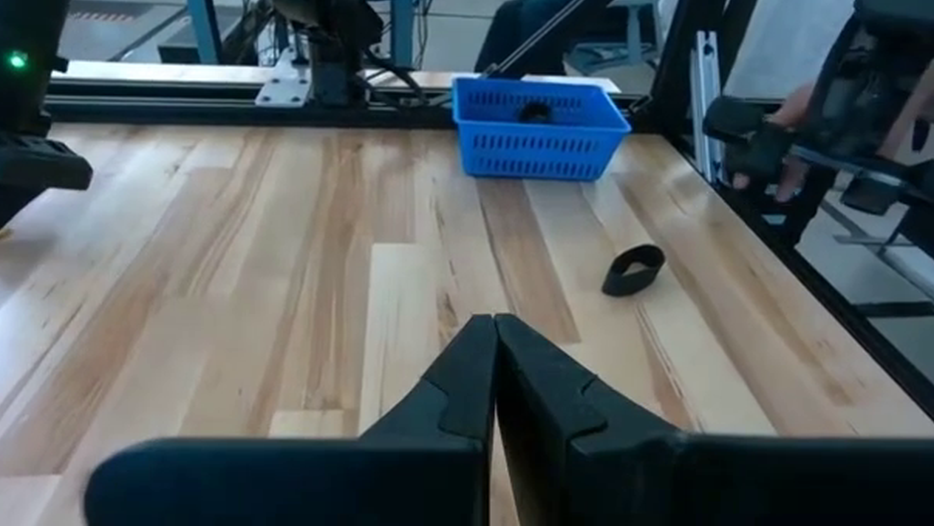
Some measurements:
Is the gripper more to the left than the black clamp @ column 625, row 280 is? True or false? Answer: true
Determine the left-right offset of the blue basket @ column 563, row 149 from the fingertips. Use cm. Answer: 8.6 cm to the right
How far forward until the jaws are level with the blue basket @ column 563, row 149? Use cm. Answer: approx. 34.5 cm
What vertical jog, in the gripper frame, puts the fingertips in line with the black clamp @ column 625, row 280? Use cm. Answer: 7.7 cm down
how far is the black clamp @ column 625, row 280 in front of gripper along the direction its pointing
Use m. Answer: approx. 0.212 m
